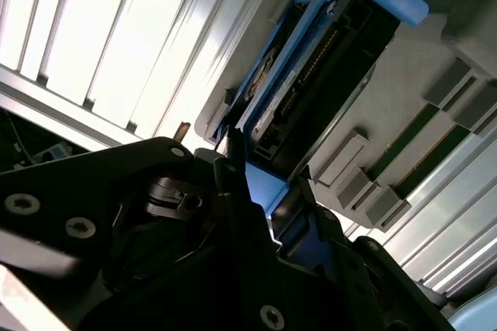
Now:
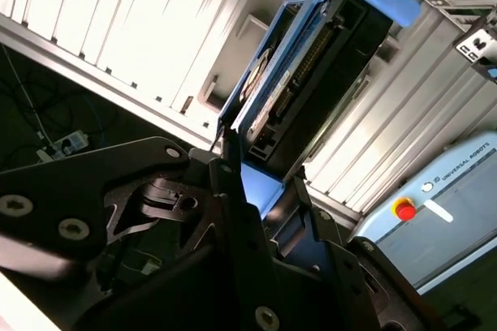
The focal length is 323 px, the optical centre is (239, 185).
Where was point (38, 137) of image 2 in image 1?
[15, 150]
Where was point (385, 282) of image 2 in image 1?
on the gripper
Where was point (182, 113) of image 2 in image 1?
hidden
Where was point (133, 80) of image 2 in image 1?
[86, 97]
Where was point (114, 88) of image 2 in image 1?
[55, 109]
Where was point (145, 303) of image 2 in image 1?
on the gripper
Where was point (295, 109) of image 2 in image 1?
moved
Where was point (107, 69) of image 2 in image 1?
[41, 78]
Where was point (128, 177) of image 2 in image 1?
on the gripper
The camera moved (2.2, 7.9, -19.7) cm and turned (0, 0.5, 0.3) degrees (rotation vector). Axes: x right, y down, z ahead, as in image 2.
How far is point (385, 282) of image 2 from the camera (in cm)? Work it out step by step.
Same point in image 1: it moves with the camera, so can't triangulate
Depth by eye ~ 10.7 cm
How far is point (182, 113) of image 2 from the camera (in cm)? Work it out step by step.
Same point in image 1: hidden, so can't triangulate
Depth by eye ~ 49.2 cm
